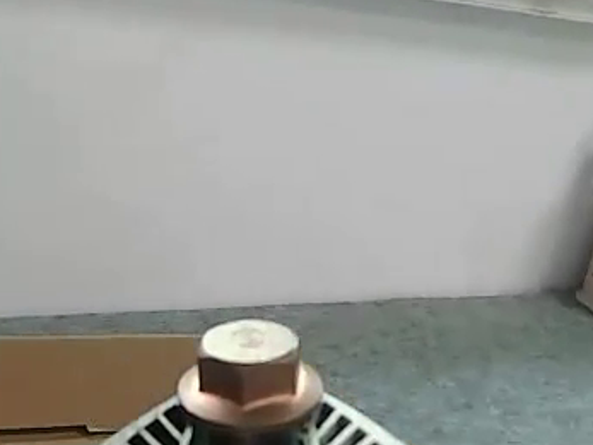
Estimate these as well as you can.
What's the range from the camera to the plain white wall at pixel column 241, row 129, in centimeters?
Answer: 53.4
What's the camera depth reading for the spot at column 332, row 72, in centimeters?
Answer: 54.6
distance from camera to the spot at column 375, row 343, in centimeters?
Answer: 57.2
